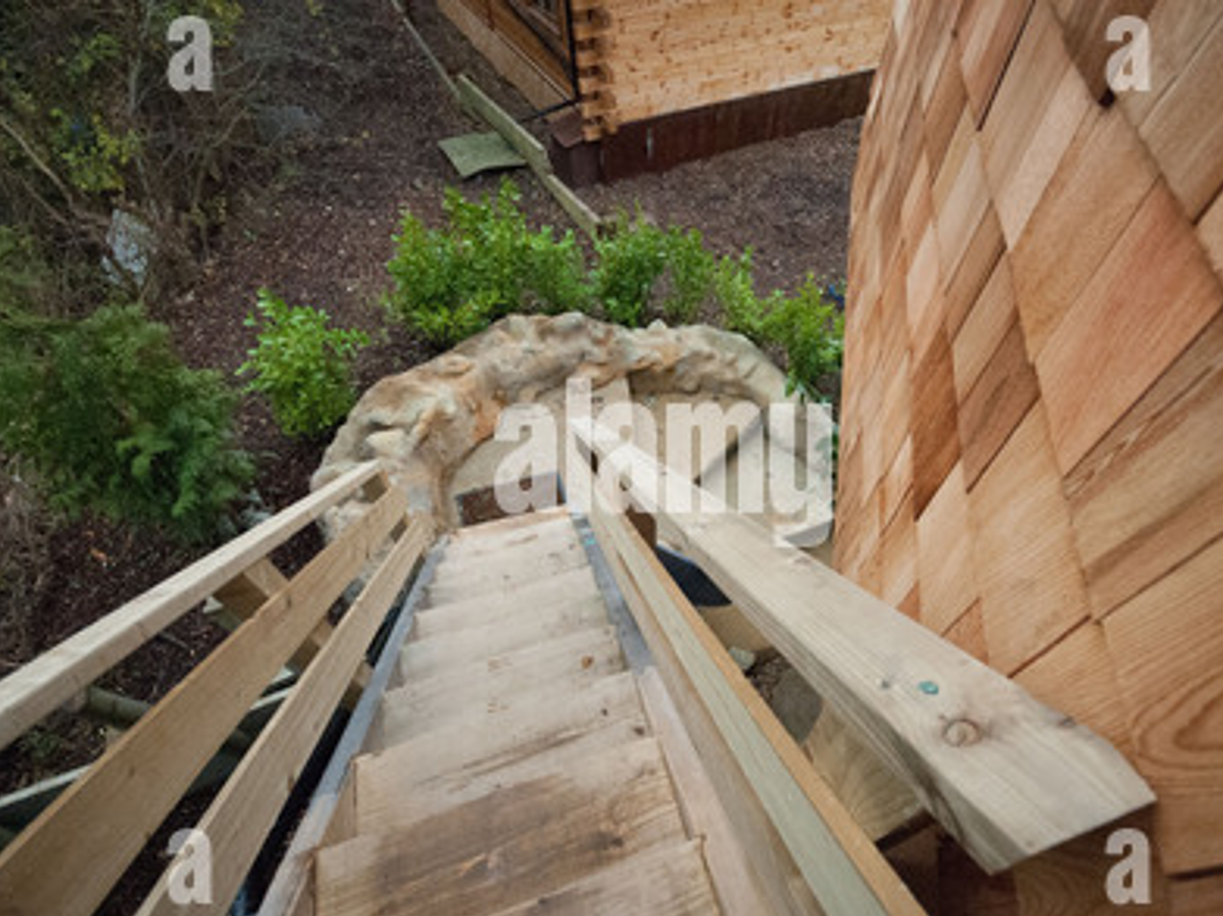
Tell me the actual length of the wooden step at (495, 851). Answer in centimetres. Estimated 89.4 centimetres.
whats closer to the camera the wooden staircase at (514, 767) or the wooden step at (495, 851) The wooden step is nearer.
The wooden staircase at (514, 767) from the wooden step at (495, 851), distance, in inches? Around 14.5 inches.
